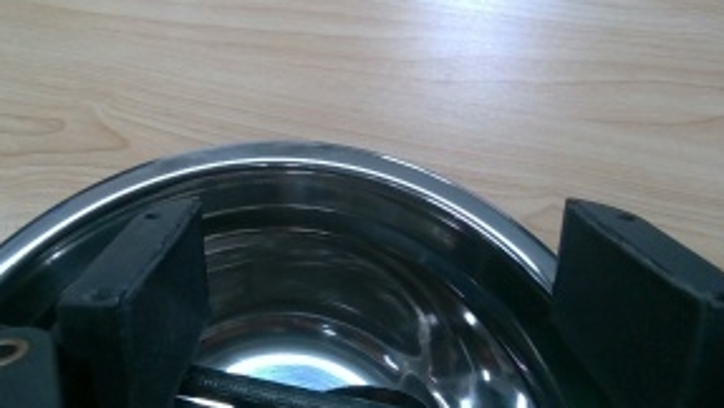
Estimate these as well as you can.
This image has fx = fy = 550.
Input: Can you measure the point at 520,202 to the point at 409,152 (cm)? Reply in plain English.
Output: Straight-line distance, the point at 520,202 to the point at 409,152: 4.1 centimetres.
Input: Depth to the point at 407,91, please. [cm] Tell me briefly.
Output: The depth at the point at 407,91 is 20.9 centimetres.
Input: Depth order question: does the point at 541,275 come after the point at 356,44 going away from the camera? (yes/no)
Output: No
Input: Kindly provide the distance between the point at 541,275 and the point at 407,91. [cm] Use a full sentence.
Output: The 3D distance between the point at 541,275 and the point at 407,91 comes to 12.5 centimetres.
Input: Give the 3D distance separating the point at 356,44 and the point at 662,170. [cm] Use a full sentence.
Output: Taking depth into account, the point at 356,44 and the point at 662,170 are 12.2 centimetres apart.
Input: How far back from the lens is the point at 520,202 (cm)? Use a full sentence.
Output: The camera sees the point at 520,202 at a depth of 18.3 centimetres.
